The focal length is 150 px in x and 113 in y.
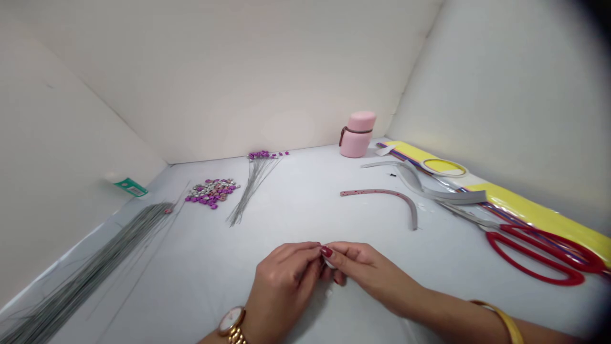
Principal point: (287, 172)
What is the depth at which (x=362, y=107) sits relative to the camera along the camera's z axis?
550 millimetres

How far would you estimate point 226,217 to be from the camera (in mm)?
308

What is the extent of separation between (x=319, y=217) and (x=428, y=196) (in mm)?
247

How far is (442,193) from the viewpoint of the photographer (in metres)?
0.32

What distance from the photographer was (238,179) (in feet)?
1.36

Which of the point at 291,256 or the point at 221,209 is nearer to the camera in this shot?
the point at 291,256

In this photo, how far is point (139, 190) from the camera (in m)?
0.36

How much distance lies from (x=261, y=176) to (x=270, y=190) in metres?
0.07

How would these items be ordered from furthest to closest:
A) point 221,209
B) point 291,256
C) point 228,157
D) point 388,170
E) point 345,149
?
point 228,157
point 345,149
point 388,170
point 221,209
point 291,256

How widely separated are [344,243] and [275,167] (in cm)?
31.1

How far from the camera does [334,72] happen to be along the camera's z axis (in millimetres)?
525

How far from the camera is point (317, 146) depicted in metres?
0.55

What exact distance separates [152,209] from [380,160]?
617mm

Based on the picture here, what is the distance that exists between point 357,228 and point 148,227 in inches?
15.92

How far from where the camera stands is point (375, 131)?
1.964 feet

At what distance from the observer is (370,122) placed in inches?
15.27

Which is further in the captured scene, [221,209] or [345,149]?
[345,149]

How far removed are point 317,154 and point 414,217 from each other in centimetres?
32.9

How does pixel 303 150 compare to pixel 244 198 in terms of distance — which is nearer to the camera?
pixel 244 198

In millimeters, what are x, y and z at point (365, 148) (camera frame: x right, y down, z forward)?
(239, -99, 458)

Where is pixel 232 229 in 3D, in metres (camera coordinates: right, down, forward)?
(-0.105, 0.145, 0.284)

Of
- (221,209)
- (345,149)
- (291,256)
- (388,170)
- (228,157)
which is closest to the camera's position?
(291,256)

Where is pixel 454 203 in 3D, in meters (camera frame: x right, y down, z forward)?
(0.335, 0.082, 0.297)
